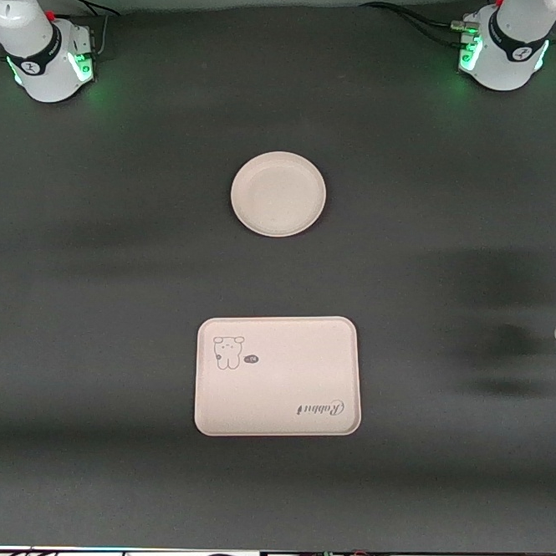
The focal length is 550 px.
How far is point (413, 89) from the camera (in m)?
1.238
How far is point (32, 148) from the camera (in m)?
1.223
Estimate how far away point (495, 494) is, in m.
0.943
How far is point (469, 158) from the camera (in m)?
1.169
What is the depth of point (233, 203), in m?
1.140
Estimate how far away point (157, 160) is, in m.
1.204
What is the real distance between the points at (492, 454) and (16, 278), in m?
0.975
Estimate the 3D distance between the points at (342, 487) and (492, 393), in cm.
32.4
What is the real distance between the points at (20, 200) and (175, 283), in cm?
39.9
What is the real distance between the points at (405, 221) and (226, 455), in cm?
57.9
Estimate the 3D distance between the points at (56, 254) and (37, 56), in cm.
41.9
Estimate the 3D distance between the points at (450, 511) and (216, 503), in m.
0.402
